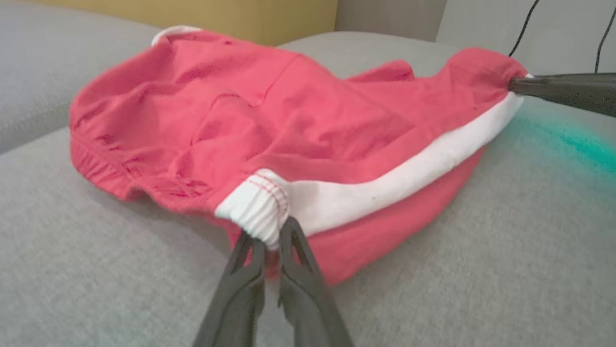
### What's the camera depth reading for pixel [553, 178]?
About 22.8 cm.

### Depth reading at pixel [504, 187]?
About 20.9 cm.

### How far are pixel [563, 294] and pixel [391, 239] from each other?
About 8.8 cm.

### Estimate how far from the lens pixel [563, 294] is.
About 15.2 cm.

